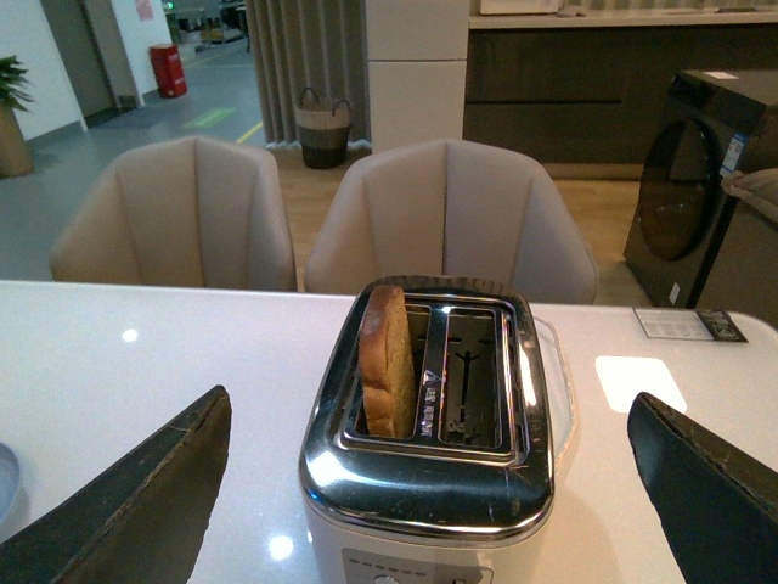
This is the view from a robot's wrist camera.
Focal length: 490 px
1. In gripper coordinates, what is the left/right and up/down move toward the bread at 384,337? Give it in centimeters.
The in-plane displacement from the gripper axis to the bread at 384,337 amounts to 1.1 centimeters to the left and 11.0 centimeters down.
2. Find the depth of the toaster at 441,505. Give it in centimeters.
Roughly 25.7 centimeters.
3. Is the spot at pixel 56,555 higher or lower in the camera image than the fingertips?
In the camera image, the spot at pixel 56,555 appears lower than the fingertips.
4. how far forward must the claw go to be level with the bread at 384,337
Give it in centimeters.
That'd be 18.4 centimeters.
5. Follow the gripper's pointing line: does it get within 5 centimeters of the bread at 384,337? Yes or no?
no
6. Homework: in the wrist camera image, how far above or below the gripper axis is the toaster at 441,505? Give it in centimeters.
15.5 centimeters down in the wrist view.
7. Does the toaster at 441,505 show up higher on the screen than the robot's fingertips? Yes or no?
No.
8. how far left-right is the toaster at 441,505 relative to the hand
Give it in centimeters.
2.0 centimeters to the right to line up with the toaster at 441,505.
